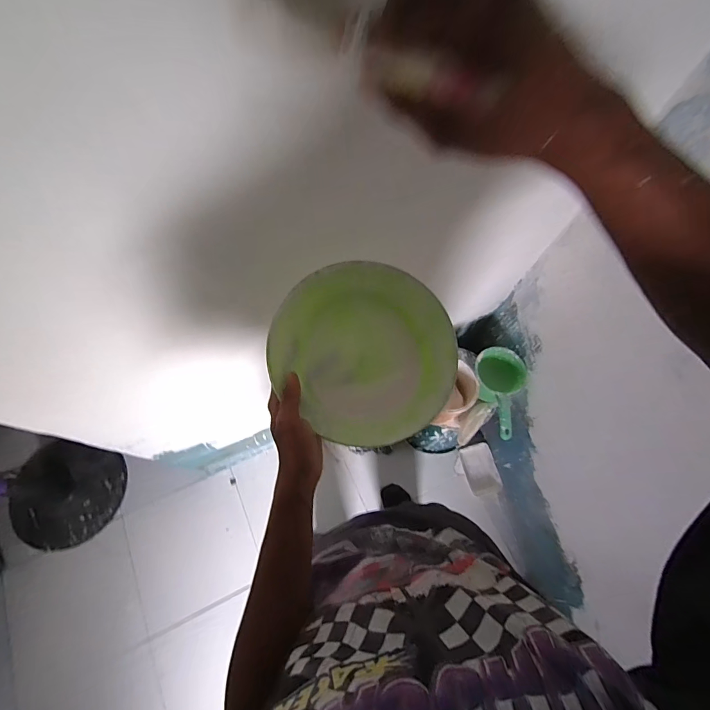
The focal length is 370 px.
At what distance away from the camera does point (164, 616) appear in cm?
128.2

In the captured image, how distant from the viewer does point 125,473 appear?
138.5cm

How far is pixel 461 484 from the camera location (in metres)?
1.386

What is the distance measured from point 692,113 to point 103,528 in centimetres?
188.6

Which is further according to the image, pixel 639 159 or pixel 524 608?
pixel 524 608

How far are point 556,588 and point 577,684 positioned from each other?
116.8 cm

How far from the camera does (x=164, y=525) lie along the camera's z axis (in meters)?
1.350

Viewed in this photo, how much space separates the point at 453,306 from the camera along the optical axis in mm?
1096

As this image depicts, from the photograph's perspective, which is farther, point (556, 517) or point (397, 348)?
point (556, 517)

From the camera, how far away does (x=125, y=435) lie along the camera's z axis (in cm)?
78.3

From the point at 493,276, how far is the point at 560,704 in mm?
951

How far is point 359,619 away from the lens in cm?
29.5

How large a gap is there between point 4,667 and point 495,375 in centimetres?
192.6

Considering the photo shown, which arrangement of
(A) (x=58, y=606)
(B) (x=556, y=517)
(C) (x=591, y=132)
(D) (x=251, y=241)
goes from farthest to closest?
(A) (x=58, y=606)
(B) (x=556, y=517)
(D) (x=251, y=241)
(C) (x=591, y=132)

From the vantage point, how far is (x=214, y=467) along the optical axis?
1.389 metres

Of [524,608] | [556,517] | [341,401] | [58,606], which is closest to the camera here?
[524,608]

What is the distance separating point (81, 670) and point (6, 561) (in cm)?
44.7

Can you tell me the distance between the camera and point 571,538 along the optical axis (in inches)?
39.89

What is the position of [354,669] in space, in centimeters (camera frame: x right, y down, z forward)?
(0.0, 21.1, 24.6)

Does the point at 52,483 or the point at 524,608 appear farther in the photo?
the point at 52,483

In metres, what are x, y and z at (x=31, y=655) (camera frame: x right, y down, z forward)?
(-1.068, 0.992, 1.208)

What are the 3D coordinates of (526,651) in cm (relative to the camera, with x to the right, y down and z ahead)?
(10.3, 17.8, 22.0)

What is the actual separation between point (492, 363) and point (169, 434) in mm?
911
